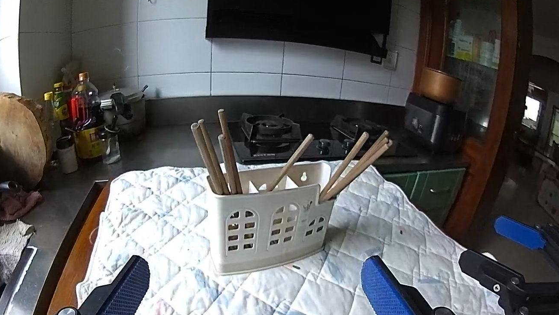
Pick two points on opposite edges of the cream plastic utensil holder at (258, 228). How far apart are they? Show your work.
Real size ≈ 15.5 cm
Edge pixels: (266, 168), (276, 265)
Size in the image = √((276 − 266)² + (265 − 168)²) = 98 px
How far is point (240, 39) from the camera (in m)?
1.056
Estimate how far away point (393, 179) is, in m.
0.912
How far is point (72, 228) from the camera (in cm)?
48.3
